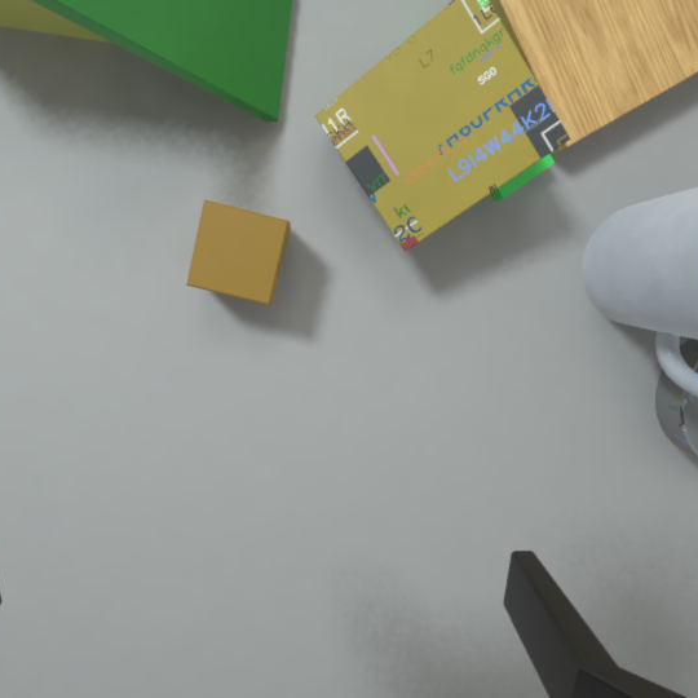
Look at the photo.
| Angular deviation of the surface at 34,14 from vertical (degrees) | 0 degrees |
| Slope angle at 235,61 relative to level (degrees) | 53 degrees |
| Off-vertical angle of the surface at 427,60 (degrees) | 77 degrees |
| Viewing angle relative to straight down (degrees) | 10 degrees |
